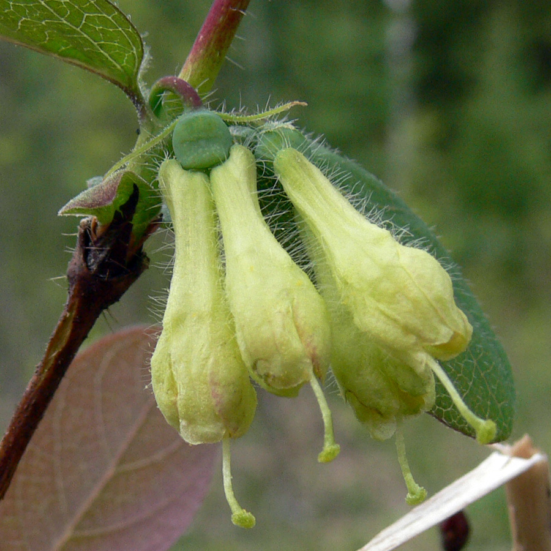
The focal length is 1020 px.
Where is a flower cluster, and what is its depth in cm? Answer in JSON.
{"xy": [292, 313], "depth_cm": 4.7}
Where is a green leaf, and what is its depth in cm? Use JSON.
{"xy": [483, 344], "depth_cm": 5.8}
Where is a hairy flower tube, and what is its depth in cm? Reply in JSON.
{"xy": [200, 330], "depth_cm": 4.8}
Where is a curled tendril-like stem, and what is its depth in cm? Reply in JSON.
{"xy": [176, 89], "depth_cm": 5.4}
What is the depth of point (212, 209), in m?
0.053
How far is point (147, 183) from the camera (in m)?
0.055
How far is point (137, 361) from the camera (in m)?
0.068
